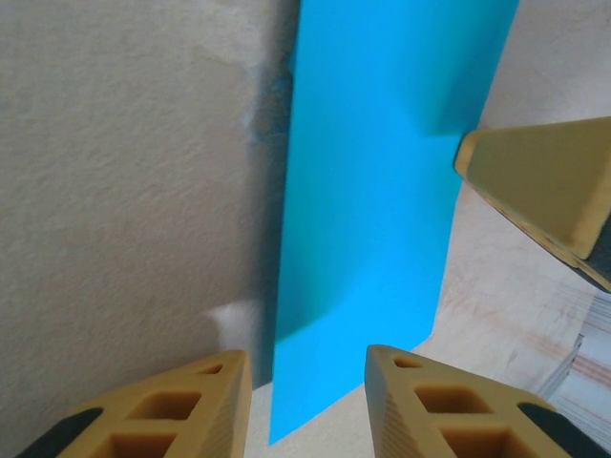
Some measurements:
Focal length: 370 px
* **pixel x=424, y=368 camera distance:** 76 mm.
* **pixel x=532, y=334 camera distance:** 340 mm.
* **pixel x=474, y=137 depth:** 122 mm.
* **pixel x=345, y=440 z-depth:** 161 mm.
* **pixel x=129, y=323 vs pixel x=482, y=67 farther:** Pixel x=482, y=67.
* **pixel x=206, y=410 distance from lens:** 63 mm.
